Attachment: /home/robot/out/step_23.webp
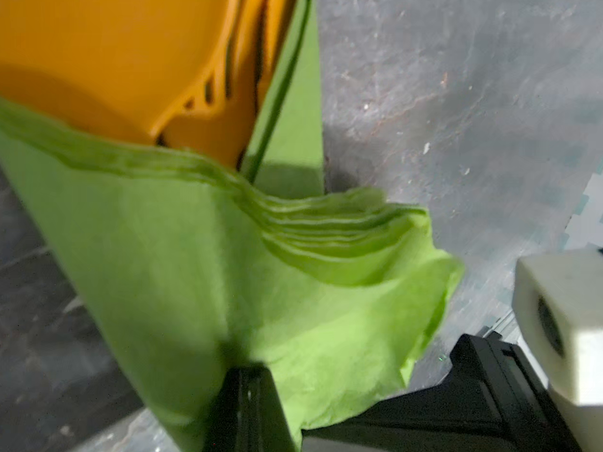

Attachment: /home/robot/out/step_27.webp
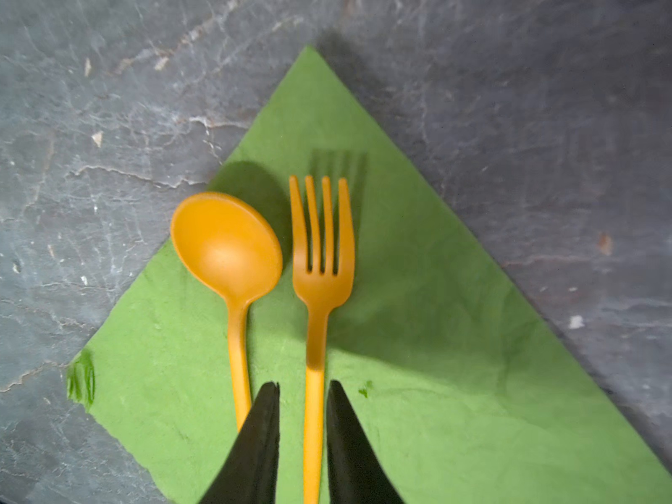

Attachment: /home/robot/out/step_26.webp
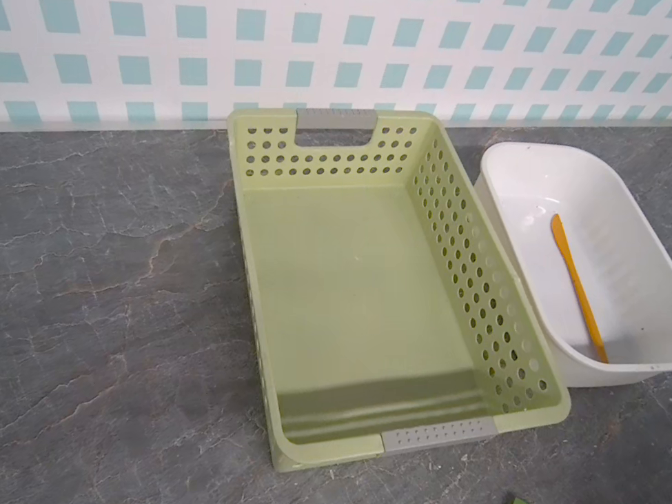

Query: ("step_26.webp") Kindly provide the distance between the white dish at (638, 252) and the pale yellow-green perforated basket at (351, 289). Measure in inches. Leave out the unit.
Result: 11.6
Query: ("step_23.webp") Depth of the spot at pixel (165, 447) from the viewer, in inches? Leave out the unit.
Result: 4.0
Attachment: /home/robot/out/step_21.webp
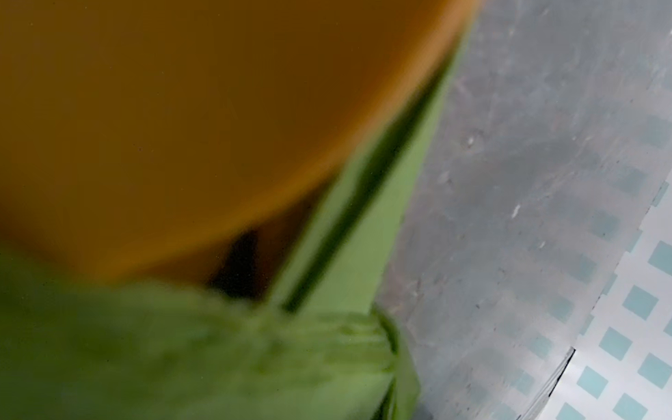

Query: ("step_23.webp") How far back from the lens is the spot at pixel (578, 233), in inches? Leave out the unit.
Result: 21.9
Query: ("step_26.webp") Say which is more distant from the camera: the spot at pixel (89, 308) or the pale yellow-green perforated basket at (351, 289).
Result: pale yellow-green perforated basket at (351, 289)
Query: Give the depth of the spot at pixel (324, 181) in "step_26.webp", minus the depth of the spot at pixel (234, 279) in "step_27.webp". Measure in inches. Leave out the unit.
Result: 15.4
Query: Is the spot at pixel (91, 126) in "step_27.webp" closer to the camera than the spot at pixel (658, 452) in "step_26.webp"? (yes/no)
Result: yes
